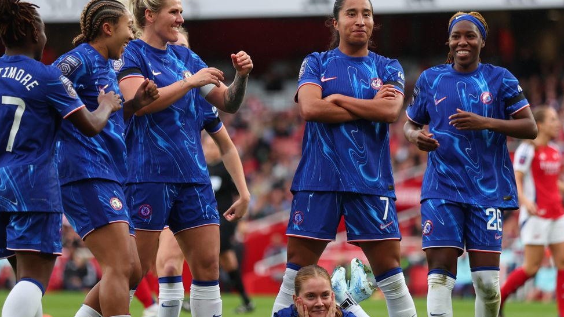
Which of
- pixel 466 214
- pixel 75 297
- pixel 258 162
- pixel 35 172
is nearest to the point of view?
pixel 35 172

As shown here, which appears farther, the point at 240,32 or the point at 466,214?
the point at 240,32

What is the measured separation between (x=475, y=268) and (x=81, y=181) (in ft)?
9.32

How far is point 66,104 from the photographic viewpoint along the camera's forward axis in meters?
11.3

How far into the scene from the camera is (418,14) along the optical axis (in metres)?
57.5

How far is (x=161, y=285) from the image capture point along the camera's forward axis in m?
13.6

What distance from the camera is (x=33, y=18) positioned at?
1167 cm

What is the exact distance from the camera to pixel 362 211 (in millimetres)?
12329

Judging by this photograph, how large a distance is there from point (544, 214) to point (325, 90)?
11909mm

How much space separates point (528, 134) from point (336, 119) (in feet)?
5.39

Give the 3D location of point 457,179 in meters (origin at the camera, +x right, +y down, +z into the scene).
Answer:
(1.06, 0.13, 13.40)

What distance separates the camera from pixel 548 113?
2430cm

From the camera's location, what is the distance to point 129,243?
39.3 feet

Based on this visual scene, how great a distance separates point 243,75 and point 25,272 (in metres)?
1.92

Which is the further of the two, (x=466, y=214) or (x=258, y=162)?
(x=258, y=162)

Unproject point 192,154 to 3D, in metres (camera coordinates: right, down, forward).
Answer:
(-0.51, -0.02, 12.76)

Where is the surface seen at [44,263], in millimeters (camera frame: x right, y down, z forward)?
(-1221, 539, 11410)

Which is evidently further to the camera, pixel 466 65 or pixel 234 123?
pixel 234 123

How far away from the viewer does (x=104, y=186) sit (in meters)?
11.8

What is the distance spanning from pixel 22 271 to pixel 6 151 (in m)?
0.62

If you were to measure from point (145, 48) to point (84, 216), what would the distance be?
1676 mm

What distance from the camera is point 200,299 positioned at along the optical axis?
1290 centimetres

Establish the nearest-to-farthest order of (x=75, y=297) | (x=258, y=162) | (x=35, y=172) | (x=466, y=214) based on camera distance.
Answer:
(x=35, y=172)
(x=466, y=214)
(x=75, y=297)
(x=258, y=162)
